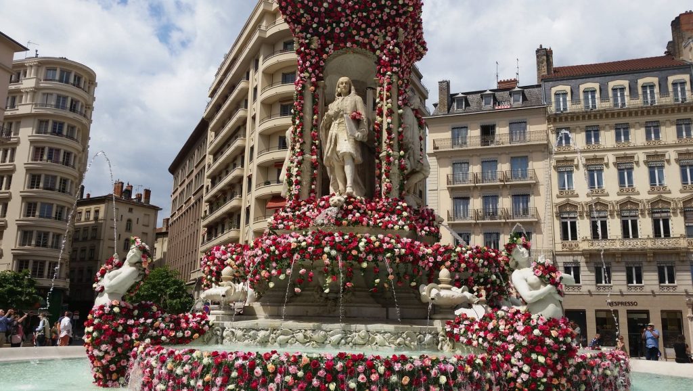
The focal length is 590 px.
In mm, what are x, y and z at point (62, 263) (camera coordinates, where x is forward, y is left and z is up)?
(61438, 29660, -7106)

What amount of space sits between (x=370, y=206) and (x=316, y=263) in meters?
2.11

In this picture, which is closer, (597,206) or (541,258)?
(541,258)

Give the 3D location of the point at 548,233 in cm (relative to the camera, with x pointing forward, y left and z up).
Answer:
(5147, -1768, -329)

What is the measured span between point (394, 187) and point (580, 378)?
236 inches

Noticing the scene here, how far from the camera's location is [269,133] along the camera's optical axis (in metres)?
50.0

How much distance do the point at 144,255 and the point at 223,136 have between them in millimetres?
54872

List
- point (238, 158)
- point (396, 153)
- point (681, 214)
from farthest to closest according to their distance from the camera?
point (238, 158)
point (681, 214)
point (396, 153)

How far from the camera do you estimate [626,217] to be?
4984 centimetres

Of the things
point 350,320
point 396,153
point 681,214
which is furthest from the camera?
point 681,214

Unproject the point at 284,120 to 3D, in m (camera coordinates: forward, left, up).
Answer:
(48.06, 5.06, 6.11)

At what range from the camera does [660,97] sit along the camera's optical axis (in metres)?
51.3

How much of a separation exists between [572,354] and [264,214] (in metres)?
41.5

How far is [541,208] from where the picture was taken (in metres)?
52.0

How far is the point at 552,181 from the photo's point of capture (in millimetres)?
52500

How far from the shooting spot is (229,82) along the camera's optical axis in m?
63.2

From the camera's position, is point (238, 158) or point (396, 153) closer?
point (396, 153)

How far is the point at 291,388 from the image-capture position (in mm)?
7027

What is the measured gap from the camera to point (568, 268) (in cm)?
5031

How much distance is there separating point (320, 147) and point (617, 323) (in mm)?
40912

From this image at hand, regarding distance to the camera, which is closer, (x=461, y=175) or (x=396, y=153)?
(x=396, y=153)

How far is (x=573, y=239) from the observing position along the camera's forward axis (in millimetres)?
50844

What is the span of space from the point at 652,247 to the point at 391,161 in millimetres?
41775
